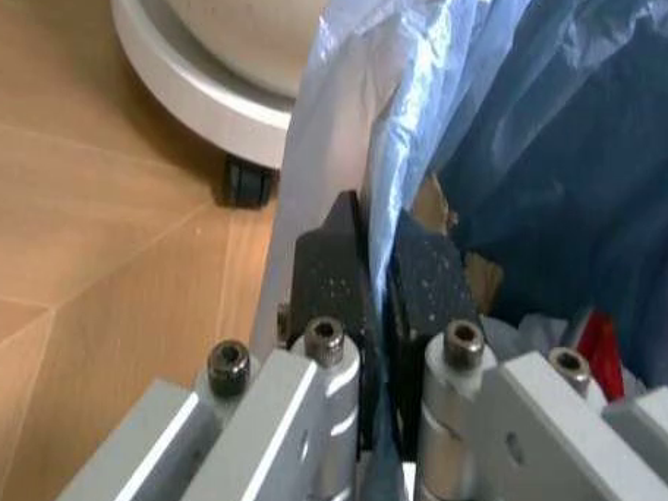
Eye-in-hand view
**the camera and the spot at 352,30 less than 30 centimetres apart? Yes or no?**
Yes

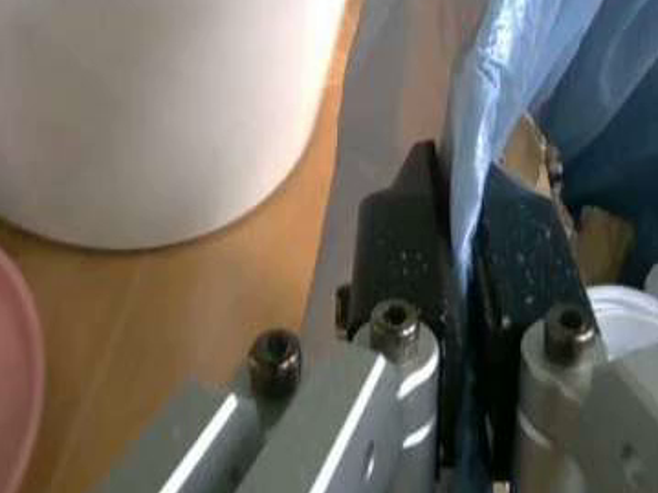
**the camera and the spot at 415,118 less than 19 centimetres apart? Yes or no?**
Yes

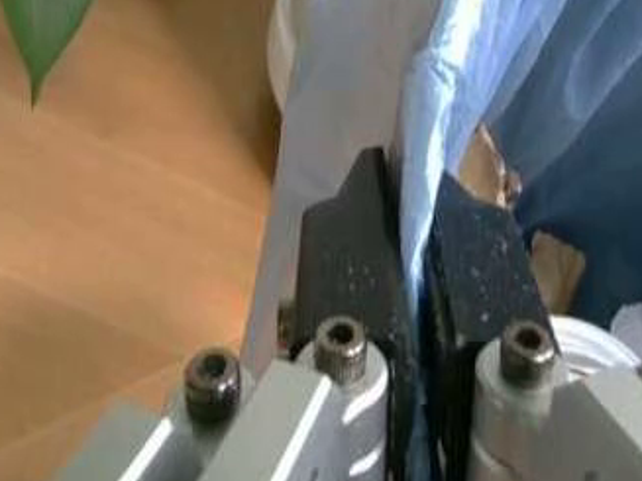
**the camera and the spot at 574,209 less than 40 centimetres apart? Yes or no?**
Yes

